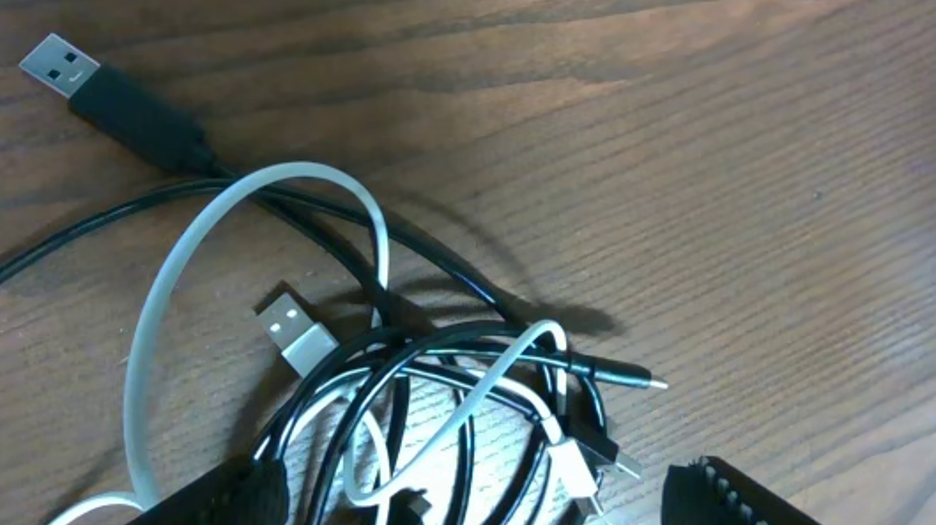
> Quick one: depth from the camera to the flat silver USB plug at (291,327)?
About 16.4 centimeters.
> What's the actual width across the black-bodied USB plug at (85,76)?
That'd be about 1.4 centimeters.
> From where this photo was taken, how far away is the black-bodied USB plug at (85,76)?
Roughly 13.9 centimeters from the viewpoint.
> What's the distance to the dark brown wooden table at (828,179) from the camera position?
Its depth is about 21.2 centimeters.
